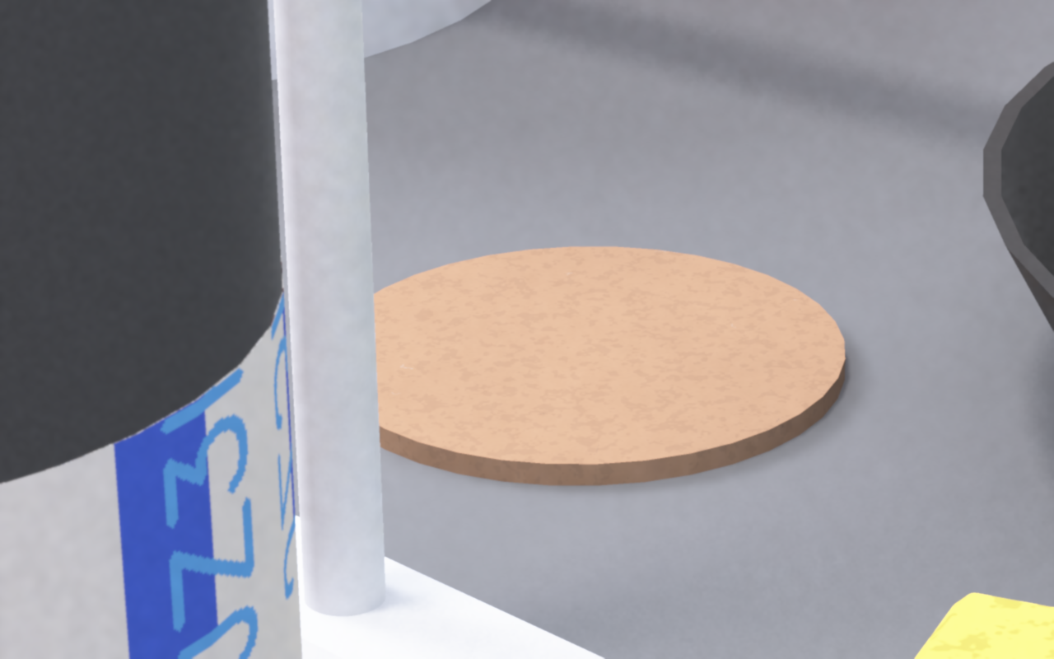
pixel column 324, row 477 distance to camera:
22.9 inches
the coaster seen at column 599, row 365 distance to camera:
27.1 inches
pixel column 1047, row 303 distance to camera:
24.5 inches
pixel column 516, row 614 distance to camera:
24.2 inches
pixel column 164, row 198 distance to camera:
12.4 inches
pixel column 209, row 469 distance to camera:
13.0 inches
